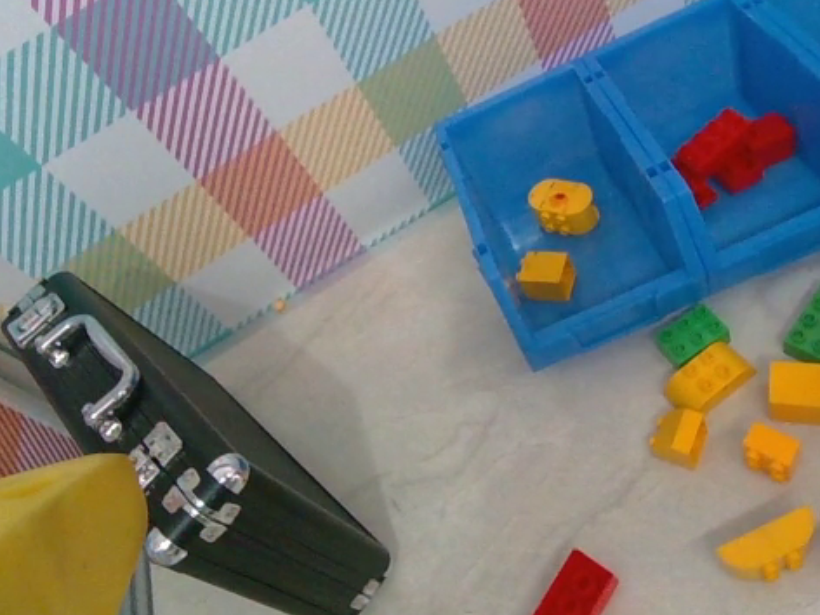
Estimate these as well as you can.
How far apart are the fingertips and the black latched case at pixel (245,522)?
0.332m.
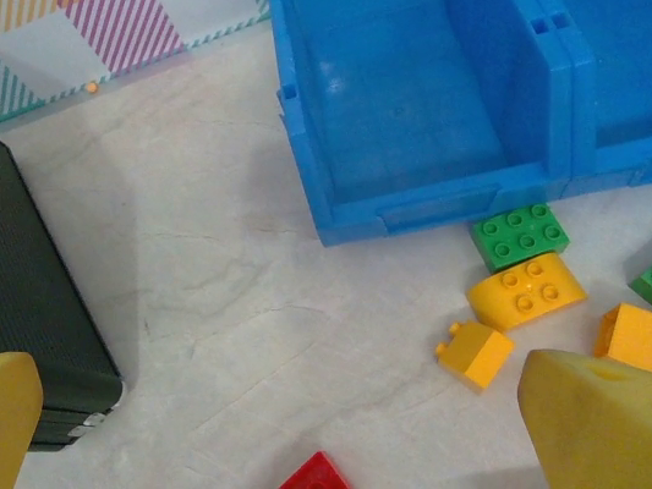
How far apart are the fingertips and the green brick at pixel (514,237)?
0.261m.
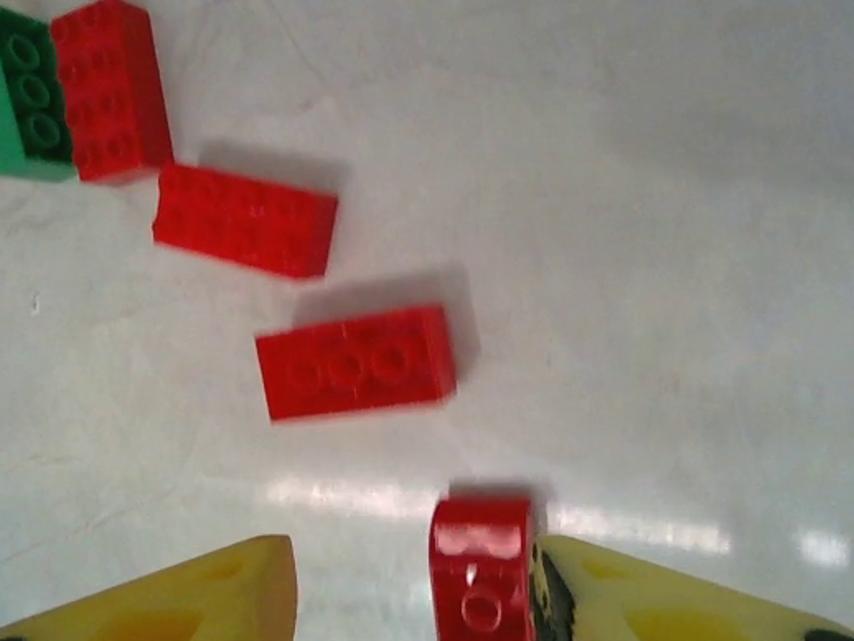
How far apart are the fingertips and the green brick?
0.260m.
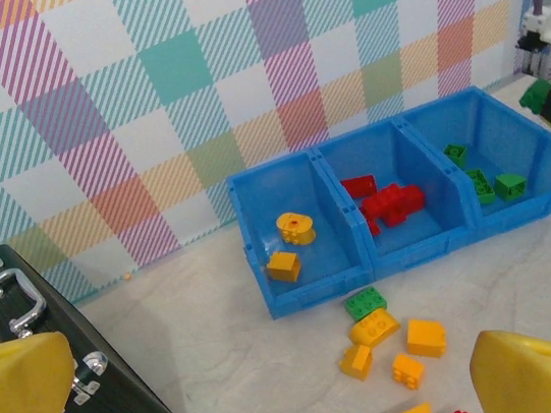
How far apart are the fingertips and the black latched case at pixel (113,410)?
0.369m.
